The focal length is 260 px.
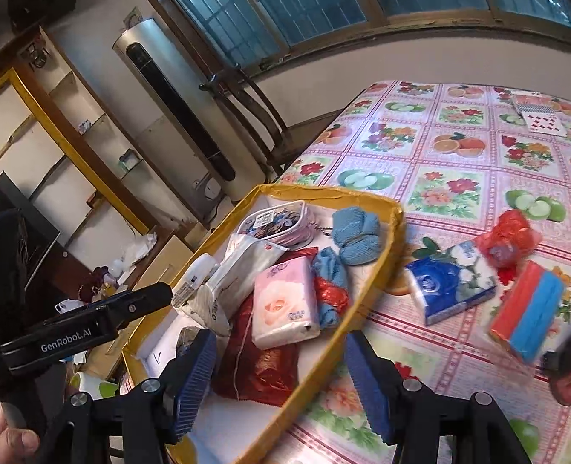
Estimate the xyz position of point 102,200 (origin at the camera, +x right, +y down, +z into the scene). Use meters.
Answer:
(-1.366, -0.287, 1.625)

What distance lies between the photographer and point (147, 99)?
1632mm

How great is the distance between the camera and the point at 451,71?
0.890 m

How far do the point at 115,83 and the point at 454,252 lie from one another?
2.274 meters

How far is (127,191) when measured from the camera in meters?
1.705

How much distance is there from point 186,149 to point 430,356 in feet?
7.272

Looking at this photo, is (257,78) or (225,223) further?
(257,78)

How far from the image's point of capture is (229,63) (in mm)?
1855

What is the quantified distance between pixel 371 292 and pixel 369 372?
13.2cm

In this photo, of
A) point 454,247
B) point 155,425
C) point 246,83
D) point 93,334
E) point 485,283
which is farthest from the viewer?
point 246,83

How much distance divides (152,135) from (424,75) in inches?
75.83

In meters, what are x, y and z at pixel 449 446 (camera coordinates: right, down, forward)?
(0.122, 0.148, 0.112)

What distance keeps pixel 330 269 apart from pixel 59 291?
208.4 centimetres

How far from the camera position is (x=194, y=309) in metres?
0.271

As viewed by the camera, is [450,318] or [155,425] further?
[450,318]

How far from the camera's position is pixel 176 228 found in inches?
81.76

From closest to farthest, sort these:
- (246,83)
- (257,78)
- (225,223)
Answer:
(225,223) → (246,83) → (257,78)

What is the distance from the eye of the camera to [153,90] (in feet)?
4.920

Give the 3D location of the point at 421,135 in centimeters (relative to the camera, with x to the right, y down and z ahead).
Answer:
(23.3, -17.3, 38.9)

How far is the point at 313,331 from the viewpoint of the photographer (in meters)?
0.194

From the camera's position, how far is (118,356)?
144.2 cm

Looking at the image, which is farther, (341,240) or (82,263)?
(82,263)

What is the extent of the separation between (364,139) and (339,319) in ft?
1.111
